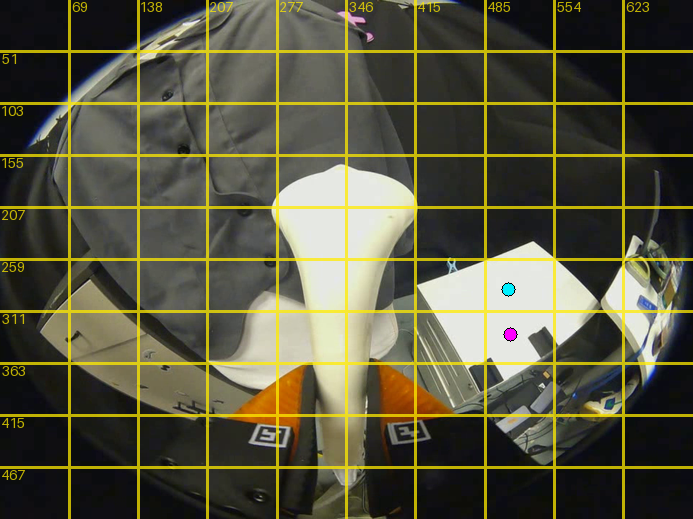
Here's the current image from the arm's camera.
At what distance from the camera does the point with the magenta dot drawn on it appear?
48 cm
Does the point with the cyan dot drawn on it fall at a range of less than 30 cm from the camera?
nope
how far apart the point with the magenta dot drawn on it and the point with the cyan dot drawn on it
19 cm
